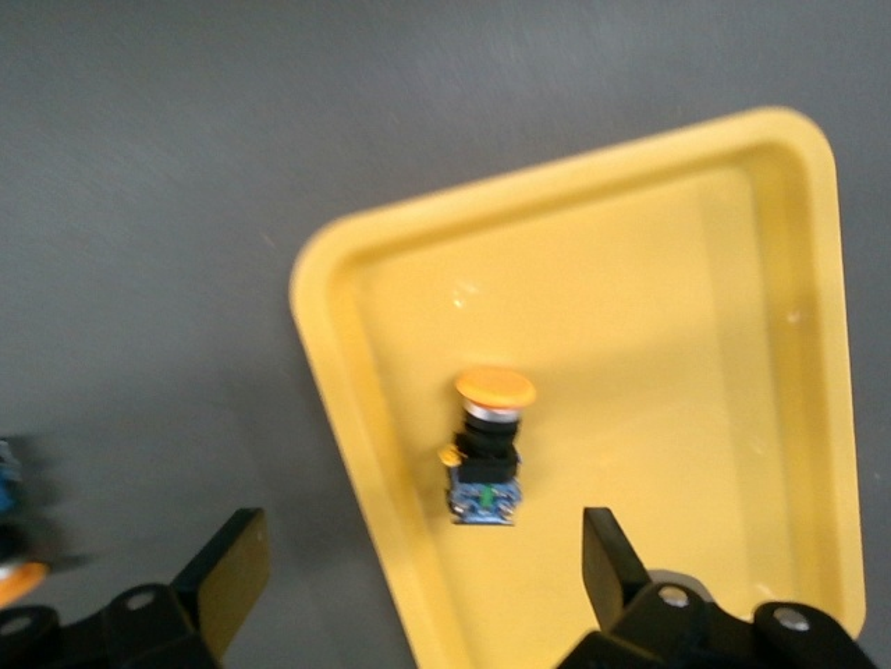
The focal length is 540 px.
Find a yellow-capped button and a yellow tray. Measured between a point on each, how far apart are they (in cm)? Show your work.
Yellow-capped button: pixel (487, 386), depth ≈ 26.3 cm
Yellow tray: pixel (655, 278), depth ≈ 28.6 cm
Gap across the image ≈ 10.6 cm
Depth gap = 28.6 − 26.3 = 2.3 cm
Total distance = √(gap across the image² + depth gap²) = √(10.6² + 2.3²) = 10.8 cm
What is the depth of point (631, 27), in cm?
25.8
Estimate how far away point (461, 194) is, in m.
0.237
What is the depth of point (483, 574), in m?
0.316
